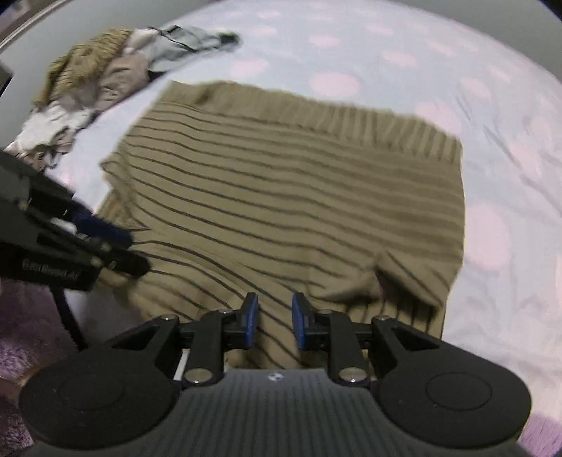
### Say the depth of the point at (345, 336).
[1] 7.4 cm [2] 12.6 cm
[1] 7.4 cm

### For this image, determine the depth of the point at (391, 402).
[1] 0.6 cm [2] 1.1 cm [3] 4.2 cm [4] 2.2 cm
[3] 4.2 cm

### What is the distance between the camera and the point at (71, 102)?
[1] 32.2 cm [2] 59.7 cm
[1] 32.2 cm

